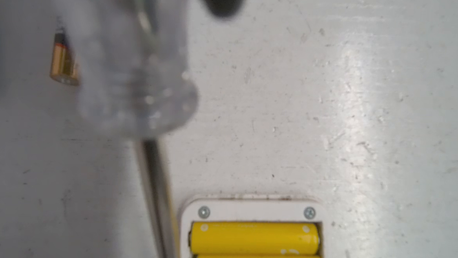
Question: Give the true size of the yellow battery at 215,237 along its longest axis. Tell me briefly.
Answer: Approximately 1.7in.

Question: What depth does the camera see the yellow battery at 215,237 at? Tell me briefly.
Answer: Roughly 3.4in.

